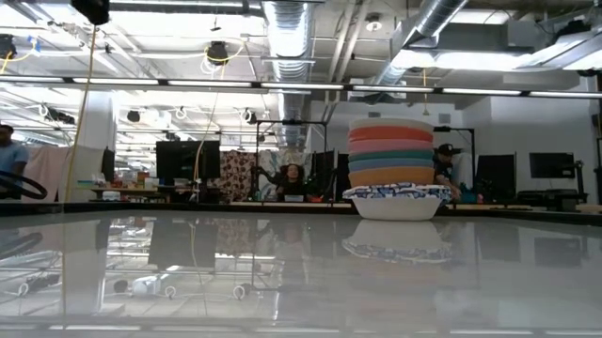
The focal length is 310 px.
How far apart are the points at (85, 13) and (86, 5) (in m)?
0.015
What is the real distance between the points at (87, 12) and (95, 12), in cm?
0.9
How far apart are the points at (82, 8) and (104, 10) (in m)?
0.034
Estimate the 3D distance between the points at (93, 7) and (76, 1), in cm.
2.1
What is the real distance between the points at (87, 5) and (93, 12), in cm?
1.2
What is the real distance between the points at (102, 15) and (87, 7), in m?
0.020
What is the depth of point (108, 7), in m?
0.456
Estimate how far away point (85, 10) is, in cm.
42.4
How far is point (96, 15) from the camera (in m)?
0.433
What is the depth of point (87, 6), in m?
0.419
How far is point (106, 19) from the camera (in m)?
0.443
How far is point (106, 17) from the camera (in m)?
0.445
